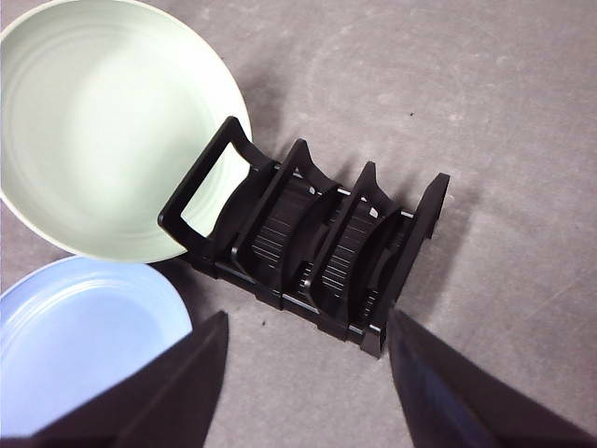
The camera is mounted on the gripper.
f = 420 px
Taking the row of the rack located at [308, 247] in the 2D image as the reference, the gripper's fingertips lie below it.
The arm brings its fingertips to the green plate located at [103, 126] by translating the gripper 15.7 cm to the left, 2.3 cm up and 22.7 cm forward.
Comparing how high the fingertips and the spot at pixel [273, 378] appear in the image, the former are higher.
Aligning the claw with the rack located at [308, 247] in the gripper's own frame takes 0.1 cm to the right and 7.1 cm down.
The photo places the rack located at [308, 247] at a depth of 34.2 cm.
